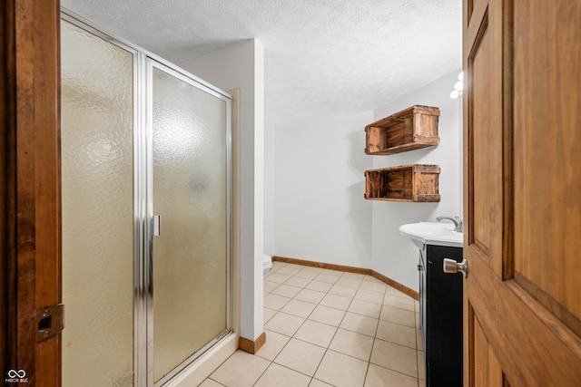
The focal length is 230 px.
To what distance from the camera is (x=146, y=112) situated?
1194 mm

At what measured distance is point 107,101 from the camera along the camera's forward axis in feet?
3.39

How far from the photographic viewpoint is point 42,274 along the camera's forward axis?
0.45m

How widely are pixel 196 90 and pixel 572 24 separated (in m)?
1.59

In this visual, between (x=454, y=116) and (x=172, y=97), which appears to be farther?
(x=454, y=116)

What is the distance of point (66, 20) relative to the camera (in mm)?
878

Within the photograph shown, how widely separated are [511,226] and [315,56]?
1.92 metres

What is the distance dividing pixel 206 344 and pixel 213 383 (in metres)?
0.22

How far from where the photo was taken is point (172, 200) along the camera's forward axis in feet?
4.40

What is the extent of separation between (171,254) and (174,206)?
0.27 meters

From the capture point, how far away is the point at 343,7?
1417mm

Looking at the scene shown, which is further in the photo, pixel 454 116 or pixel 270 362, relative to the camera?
pixel 454 116

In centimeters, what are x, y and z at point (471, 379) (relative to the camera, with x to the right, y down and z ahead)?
(59, 61, 76)

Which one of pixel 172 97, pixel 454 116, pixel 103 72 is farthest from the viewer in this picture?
pixel 454 116

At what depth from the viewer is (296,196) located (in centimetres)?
374

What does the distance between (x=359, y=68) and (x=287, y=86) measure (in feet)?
2.55

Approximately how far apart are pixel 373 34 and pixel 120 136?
173 cm

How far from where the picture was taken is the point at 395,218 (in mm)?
2805

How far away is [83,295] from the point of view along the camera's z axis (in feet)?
3.13

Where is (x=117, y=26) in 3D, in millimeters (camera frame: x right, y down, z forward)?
(-1176, -1136, 1583)

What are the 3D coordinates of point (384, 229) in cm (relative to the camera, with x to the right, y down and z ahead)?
(120, 46, 296)

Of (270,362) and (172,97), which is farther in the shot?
(270,362)

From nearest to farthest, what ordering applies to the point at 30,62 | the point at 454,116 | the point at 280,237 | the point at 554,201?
the point at 554,201 < the point at 30,62 < the point at 454,116 < the point at 280,237
